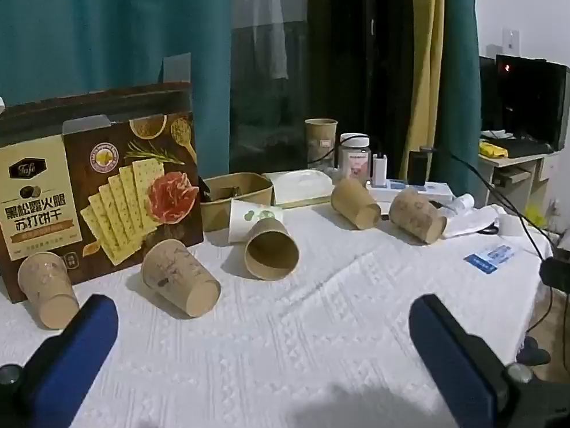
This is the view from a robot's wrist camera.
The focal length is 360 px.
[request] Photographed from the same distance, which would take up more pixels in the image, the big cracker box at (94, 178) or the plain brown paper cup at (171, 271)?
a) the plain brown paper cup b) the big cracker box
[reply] b
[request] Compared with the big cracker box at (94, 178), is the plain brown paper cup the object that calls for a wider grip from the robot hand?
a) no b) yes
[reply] a
